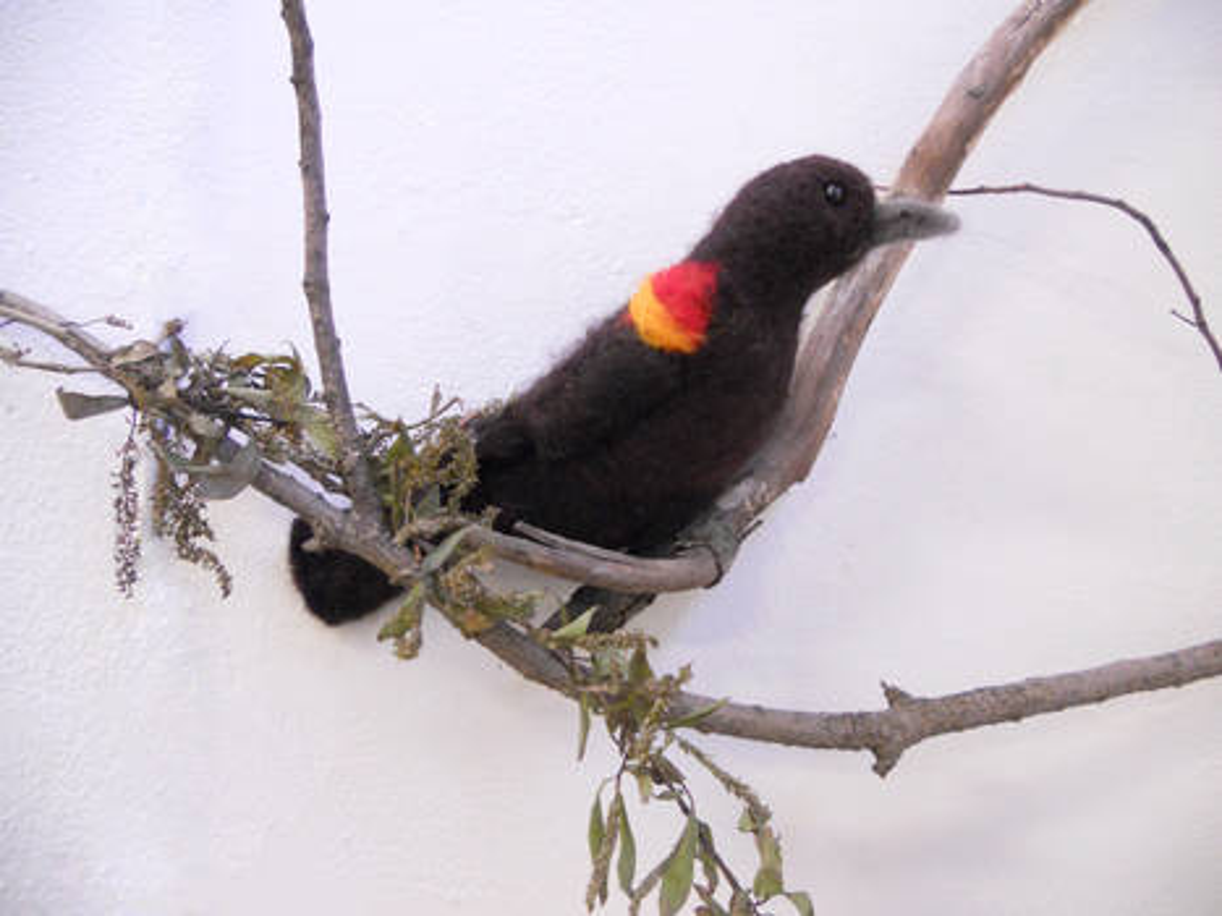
* **real length of the green leaf @ (626, 849):** 2.9 cm
